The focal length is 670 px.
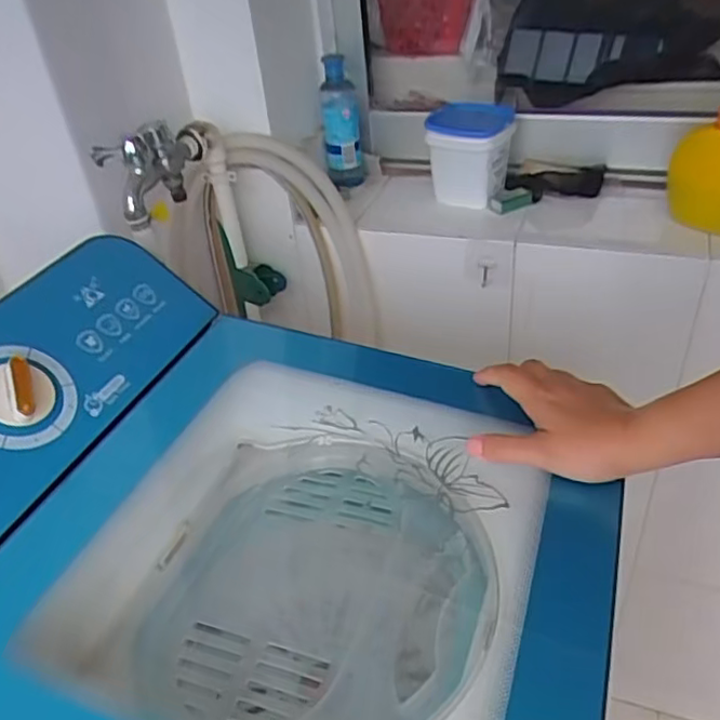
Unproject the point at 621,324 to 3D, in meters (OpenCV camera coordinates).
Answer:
(0.311, -0.042, 0.793)

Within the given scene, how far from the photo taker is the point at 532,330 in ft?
2.763

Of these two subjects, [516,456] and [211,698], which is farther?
[516,456]

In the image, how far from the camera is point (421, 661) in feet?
1.971

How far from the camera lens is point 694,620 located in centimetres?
102.3

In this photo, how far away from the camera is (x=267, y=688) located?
42.1 centimetres

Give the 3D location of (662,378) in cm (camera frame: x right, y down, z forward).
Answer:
(37.4, 2.3, 82.6)

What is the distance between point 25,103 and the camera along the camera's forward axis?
25.92 inches

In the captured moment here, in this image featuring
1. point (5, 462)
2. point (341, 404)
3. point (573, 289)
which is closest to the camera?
point (5, 462)

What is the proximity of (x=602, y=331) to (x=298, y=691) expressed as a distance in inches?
22.41

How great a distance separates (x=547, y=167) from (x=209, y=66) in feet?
1.437

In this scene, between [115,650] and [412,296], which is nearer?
[115,650]

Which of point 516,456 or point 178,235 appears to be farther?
point 178,235

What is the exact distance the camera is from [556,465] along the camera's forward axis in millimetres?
470

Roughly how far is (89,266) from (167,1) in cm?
36.3

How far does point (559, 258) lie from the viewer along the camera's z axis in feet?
2.424

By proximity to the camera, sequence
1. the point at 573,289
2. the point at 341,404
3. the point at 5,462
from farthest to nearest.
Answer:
the point at 573,289
the point at 341,404
the point at 5,462

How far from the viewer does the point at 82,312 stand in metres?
0.566

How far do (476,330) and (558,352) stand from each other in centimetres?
10.8

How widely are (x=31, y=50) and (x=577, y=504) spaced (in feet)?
2.017

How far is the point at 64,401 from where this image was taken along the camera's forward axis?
518 mm

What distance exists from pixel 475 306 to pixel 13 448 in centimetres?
54.5

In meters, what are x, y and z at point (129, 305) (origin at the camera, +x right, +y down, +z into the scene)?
(-0.206, -0.049, 0.594)
